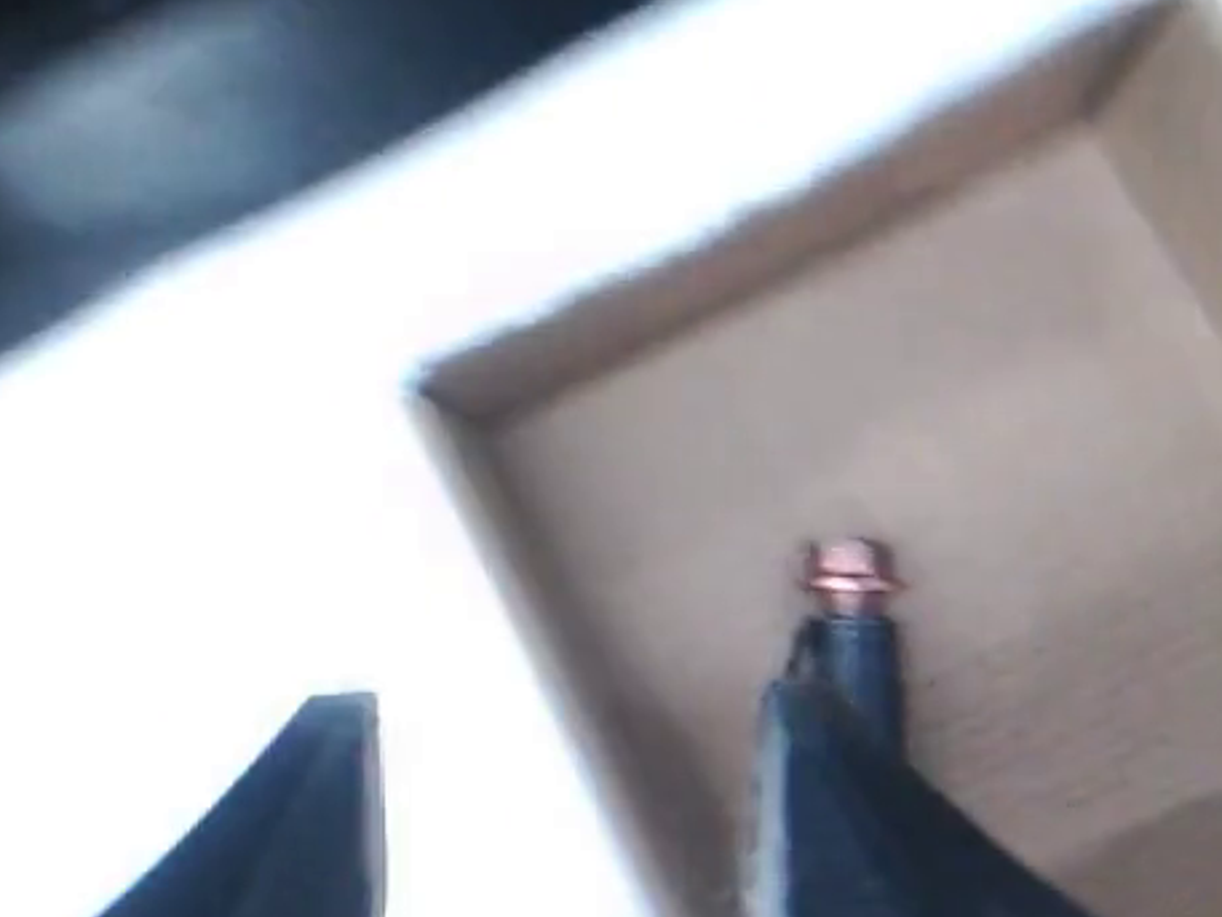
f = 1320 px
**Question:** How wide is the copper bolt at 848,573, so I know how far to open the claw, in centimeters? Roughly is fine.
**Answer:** Side to side, the width of the copper bolt at 848,573 is about 2 cm.

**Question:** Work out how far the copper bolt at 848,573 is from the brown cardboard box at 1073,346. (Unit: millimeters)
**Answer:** The actual distance between the copper bolt at 848,573 and the brown cardboard box at 1073,346 is close to 79 mm.

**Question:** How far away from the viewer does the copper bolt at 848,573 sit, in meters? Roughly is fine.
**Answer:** Relative to the camera, the copper bolt at 848,573 sits at a depth of 0.32 m.

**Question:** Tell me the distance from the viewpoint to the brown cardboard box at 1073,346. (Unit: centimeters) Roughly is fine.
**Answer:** Seen from the camera, the brown cardboard box at 1073,346 lies at a depth of 33 cm.

